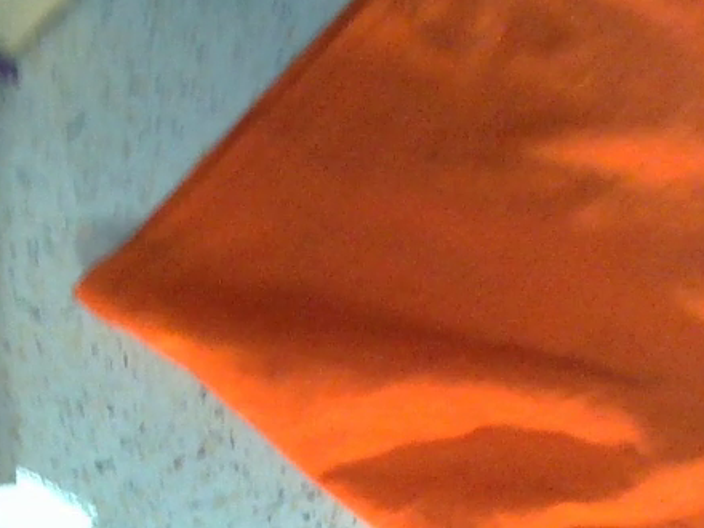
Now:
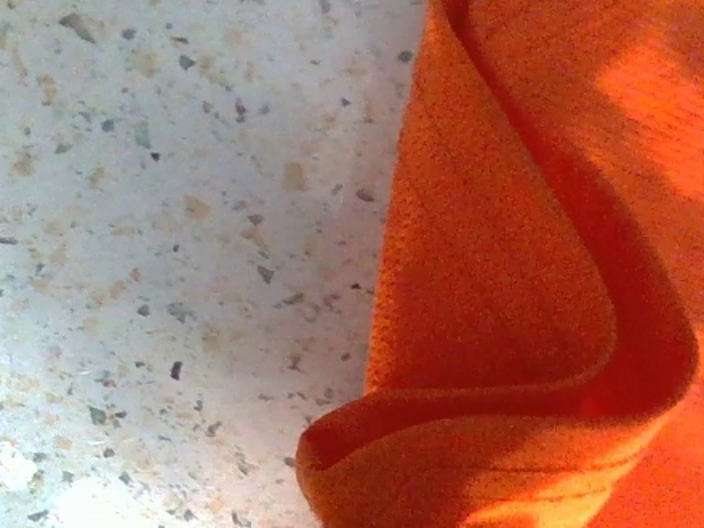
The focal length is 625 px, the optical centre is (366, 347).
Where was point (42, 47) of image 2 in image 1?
[122, 97]
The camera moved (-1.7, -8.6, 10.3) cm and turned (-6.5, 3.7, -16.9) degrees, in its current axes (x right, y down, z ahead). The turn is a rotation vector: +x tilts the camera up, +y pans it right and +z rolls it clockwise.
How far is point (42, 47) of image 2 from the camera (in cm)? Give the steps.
Match in image 1: (122, 97)
Lens distortion: small
Corrected for the turn = (122, 97) rotated by (6.5, -3.7, 16.9) degrees = (161, -70)
Parallax in x = 161 - 42 = 119 px
Pixels from centre = 161 - 366 = -205 px
Depth = (focal length * move right - pixels from centre * move ahead) / parallax = (625 * (-1.7) - (-205) * 10.3) / 119 = (-1062.5 - (-2111.5)) / 119 = 1049 / 119 = 8.8 cm
